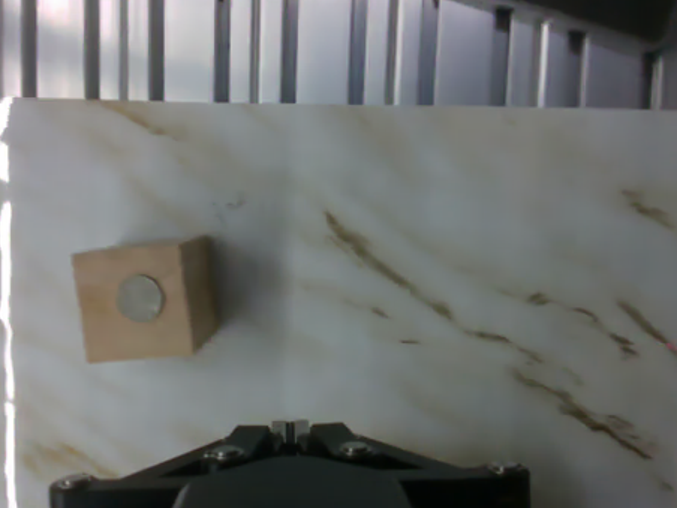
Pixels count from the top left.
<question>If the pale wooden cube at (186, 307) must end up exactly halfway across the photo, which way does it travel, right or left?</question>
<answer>Right</answer>
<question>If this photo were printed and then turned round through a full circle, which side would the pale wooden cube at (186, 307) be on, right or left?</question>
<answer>Left</answer>
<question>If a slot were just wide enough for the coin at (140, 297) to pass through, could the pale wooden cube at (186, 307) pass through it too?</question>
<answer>No</answer>
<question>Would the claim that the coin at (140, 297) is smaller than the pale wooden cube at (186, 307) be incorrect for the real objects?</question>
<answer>No</answer>
